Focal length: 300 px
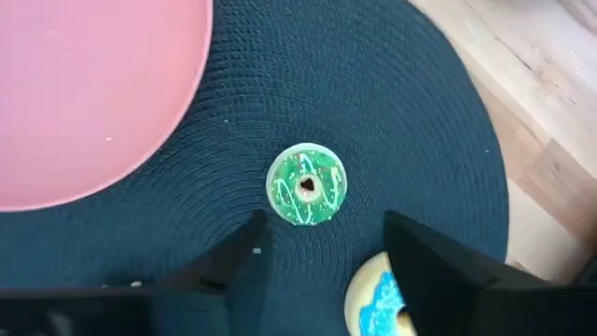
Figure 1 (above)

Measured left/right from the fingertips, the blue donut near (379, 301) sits 4.1 centimetres to the right.
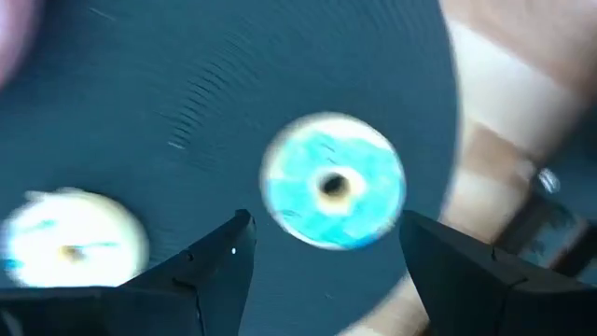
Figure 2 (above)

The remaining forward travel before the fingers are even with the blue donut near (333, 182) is 7.3 centimetres.
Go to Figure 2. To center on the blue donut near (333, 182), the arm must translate right.
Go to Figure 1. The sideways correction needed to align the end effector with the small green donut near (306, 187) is 0.6 centimetres to the left.
